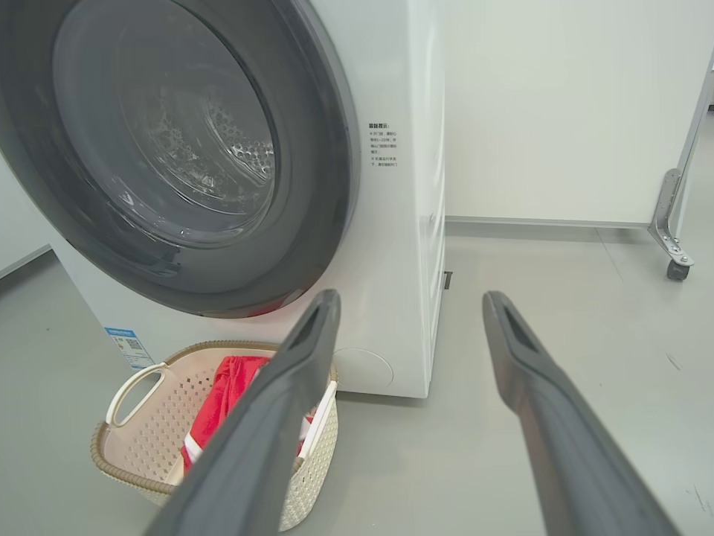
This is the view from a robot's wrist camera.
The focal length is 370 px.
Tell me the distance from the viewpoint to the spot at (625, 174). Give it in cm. approximately 88.7 cm
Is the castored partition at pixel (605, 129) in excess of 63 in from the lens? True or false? false
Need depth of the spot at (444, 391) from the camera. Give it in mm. approximately 640 mm
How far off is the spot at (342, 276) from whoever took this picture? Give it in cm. approximately 49.9 cm
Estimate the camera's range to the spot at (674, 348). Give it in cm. approximately 63.4 cm
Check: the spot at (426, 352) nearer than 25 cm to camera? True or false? false
